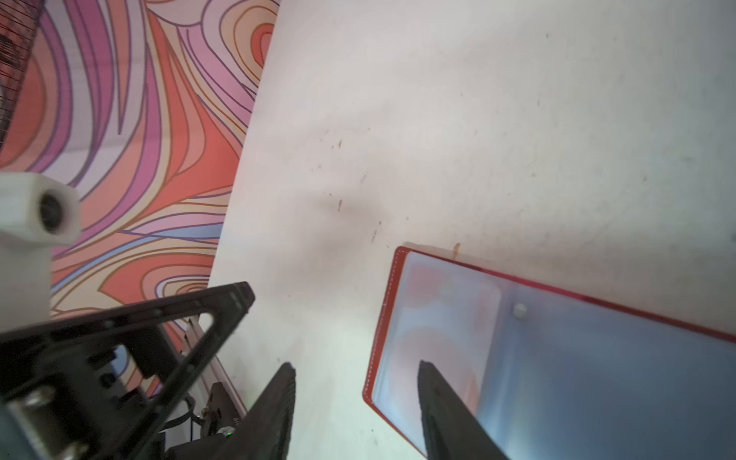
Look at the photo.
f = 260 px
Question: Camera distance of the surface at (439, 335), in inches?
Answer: About 6.0 in.

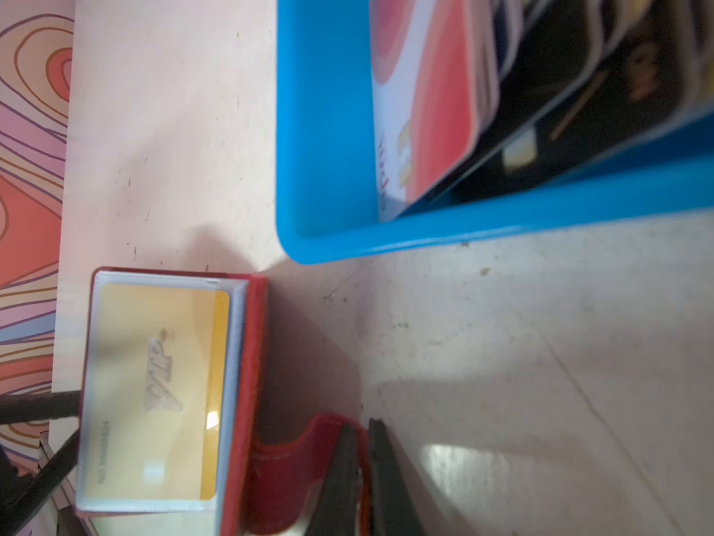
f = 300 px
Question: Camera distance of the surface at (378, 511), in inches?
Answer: About 2.4 in.

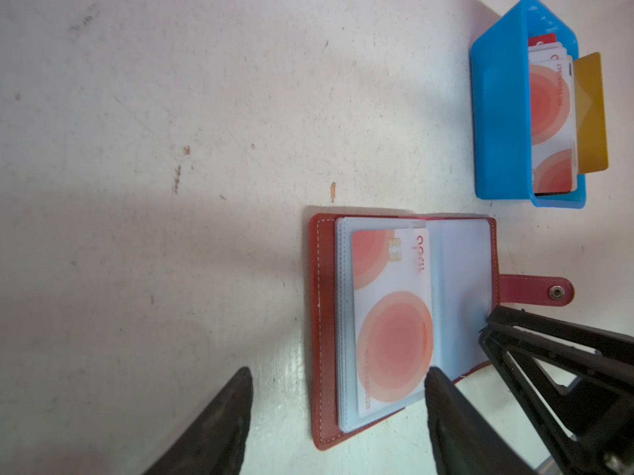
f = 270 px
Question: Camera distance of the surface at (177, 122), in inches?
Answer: About 4.2 in.

